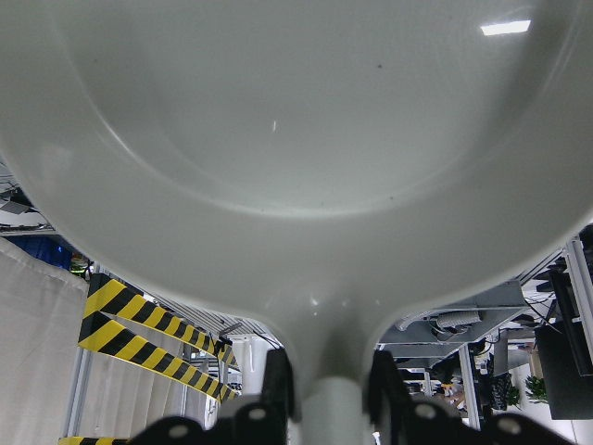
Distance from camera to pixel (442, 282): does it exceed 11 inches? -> no
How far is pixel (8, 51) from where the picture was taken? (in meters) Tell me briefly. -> Along the camera's viewing axis, pixel (8, 51) is 0.137 meters out.
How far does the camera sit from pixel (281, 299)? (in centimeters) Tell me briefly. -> The depth of pixel (281, 299) is 14.9 centimeters.
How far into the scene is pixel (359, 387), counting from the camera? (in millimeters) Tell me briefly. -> The camera sees pixel (359, 387) at a depth of 132 millimeters.
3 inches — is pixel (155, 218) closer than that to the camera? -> no
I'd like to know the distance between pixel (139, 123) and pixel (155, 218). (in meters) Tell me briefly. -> Measured point to point, pixel (139, 123) and pixel (155, 218) are 0.042 meters apart.
